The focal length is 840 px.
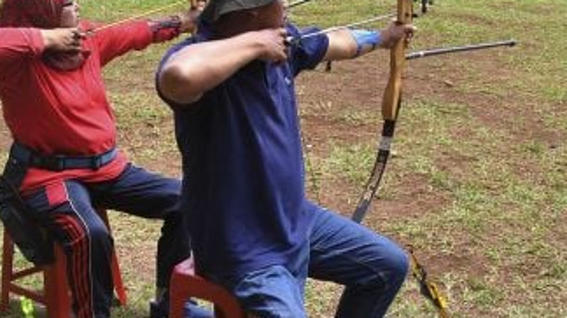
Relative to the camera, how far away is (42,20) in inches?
111

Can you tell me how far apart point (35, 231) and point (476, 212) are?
89.1 inches

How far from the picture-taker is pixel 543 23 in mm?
9578

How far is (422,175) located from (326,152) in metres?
0.72

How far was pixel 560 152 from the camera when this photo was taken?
5.07 metres

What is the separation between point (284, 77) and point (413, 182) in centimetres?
244

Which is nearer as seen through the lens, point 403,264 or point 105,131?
point 403,264

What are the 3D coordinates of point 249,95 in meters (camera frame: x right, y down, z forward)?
(-0.09, -0.17, 2.18)

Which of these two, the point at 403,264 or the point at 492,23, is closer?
the point at 403,264

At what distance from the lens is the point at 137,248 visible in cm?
383

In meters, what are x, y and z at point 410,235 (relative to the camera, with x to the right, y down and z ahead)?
(0.59, 0.35, 3.94)

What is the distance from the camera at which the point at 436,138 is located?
536 centimetres

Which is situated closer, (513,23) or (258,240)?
(258,240)

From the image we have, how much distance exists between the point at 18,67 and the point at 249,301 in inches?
46.5

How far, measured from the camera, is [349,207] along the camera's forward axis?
4.39 metres

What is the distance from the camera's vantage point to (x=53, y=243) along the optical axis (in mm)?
2863

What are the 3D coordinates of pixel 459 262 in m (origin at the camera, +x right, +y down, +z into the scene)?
(0.76, 0.45, 3.64)

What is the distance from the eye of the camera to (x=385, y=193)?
448cm

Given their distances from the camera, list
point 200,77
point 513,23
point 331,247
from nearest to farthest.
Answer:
1. point 200,77
2. point 331,247
3. point 513,23

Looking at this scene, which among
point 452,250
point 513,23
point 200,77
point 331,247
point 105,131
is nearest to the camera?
point 200,77

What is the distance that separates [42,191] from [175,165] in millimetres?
2265

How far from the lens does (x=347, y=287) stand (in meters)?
2.58

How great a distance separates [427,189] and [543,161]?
33.9 inches
